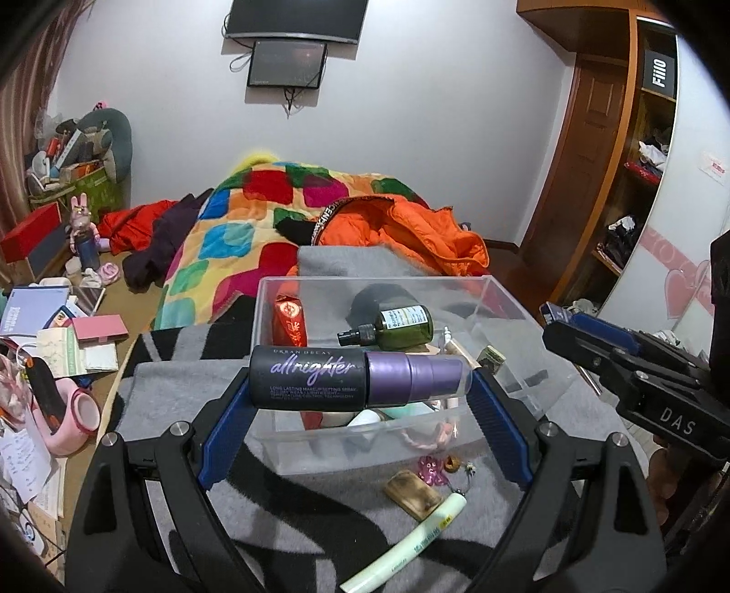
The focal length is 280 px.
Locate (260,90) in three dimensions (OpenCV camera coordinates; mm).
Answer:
(-584, -1138, 1175)

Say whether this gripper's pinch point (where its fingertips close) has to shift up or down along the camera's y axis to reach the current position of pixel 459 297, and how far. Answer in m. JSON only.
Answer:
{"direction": "up", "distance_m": 0.031}

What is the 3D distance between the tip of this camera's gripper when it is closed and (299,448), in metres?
0.068

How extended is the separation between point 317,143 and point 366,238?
4.105 feet

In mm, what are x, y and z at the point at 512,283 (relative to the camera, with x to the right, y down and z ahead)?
(1093, -79, 1886)

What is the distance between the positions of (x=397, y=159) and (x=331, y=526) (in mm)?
1859

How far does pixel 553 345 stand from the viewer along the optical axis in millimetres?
128

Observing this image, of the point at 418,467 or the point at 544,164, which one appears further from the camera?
the point at 544,164

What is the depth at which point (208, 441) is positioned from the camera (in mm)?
63

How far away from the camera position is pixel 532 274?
2.096 m

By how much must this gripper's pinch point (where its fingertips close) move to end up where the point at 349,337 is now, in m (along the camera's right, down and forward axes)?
(-0.015, 0.007, 0.142)

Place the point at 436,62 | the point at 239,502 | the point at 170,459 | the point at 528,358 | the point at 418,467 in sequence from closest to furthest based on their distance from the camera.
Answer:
the point at 170,459 → the point at 239,502 → the point at 418,467 → the point at 528,358 → the point at 436,62

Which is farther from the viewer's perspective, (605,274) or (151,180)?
(151,180)

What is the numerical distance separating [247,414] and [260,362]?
0.85 inches

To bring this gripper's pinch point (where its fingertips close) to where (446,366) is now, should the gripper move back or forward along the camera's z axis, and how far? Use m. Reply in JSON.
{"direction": "back", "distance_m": 0.023}

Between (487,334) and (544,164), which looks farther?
(544,164)

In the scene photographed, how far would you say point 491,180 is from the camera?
1911mm

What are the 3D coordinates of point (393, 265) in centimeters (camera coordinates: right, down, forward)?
(5.0, -5.1, 48.5)

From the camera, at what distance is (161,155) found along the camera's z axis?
119.7cm

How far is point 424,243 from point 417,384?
1.454ft

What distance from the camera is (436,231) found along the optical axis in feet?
1.925

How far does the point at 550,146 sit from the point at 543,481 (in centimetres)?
265.7

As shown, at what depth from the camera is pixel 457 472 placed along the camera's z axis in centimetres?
18.4

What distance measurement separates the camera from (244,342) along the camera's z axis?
0.899 feet

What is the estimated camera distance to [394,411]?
0.665 feet

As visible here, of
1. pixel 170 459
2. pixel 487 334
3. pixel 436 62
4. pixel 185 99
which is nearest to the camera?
pixel 170 459

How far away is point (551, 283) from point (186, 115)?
284.7cm
